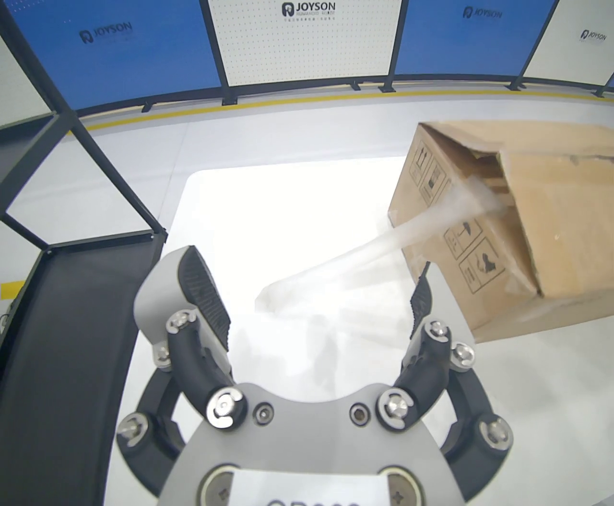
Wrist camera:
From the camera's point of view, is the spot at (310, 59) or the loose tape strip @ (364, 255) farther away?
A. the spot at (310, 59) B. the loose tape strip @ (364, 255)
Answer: A. the spot at (310, 59)
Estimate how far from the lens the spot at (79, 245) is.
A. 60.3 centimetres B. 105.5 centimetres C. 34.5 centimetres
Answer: A. 60.3 centimetres
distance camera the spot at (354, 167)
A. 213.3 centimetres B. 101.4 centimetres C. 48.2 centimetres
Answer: C. 48.2 centimetres
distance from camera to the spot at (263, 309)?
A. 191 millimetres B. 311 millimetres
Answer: B. 311 millimetres
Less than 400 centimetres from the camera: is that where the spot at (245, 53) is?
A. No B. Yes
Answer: B. Yes
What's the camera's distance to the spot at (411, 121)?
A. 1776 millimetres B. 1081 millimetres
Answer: A. 1776 millimetres
